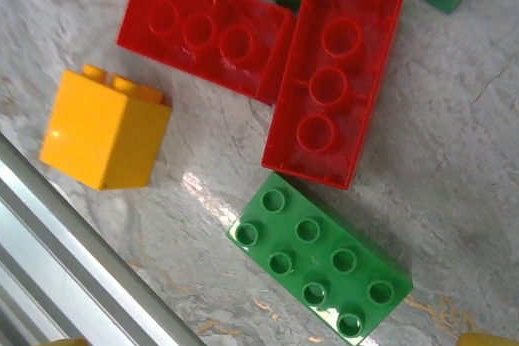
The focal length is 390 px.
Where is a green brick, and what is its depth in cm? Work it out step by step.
Location: (321, 260)
Edges: (253, 198), (387, 315)
Apparent size = √((387 - 253)² + (315 - 198)²) = 178 px
Real size ≈ 6.3 cm
Distance = focal length · real size / apparent size = 390 · 6.3 / 178 = 13.8 cm
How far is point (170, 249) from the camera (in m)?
0.180
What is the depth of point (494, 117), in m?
0.135
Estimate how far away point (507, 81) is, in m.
0.133
